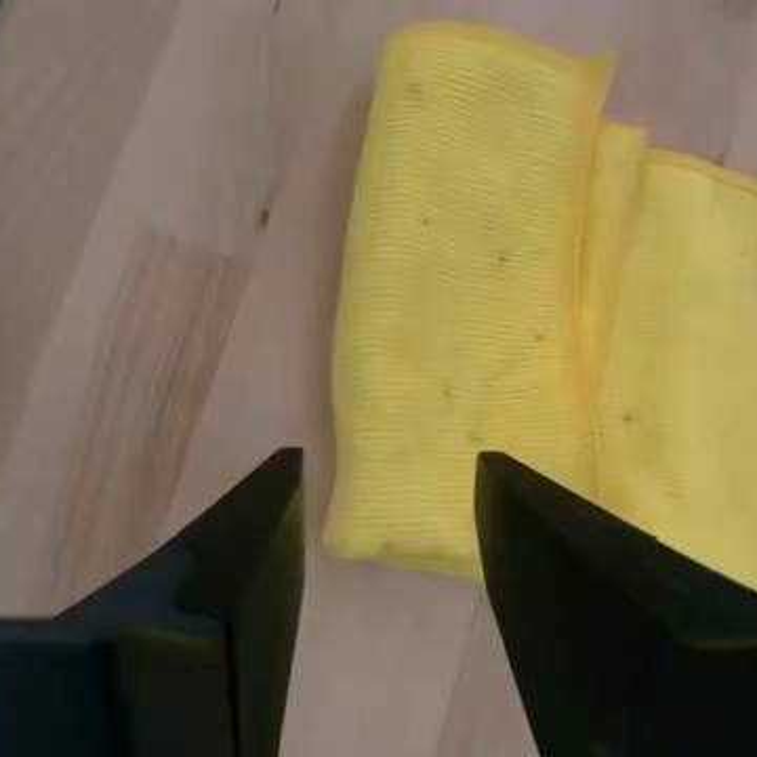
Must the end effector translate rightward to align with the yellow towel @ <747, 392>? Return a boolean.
True
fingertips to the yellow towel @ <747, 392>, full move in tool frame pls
Right 133 mm, down 30 mm, forward 120 mm
